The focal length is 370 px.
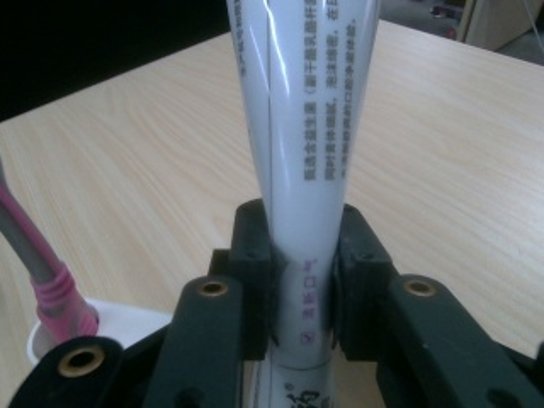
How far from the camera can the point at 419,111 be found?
0.336 m

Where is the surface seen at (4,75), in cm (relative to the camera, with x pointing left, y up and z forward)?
(31.8, 15.3, 42.4)

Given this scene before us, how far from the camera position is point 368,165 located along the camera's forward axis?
292 millimetres

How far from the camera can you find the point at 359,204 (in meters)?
0.265

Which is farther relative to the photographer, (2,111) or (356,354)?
(2,111)

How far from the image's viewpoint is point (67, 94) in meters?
0.473

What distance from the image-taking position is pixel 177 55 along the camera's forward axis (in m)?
0.461

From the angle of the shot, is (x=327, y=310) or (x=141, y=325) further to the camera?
(x=141, y=325)

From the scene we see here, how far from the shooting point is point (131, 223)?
27.1 centimetres

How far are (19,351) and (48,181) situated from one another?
156 millimetres

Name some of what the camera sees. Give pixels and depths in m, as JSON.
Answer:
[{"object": "white toothpaste tube", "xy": [308, 128], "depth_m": 0.071}, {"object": "white cup", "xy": [124, 320], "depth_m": 0.217}]

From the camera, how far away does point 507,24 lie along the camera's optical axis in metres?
1.684

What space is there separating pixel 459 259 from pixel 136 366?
21.5cm

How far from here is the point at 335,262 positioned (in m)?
0.081

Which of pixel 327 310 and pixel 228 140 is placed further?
pixel 228 140

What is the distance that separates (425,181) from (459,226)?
0.150 feet

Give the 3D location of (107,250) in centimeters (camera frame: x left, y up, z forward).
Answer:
(11.5, -3.3, 25.5)

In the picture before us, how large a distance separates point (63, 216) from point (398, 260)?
24.7 centimetres
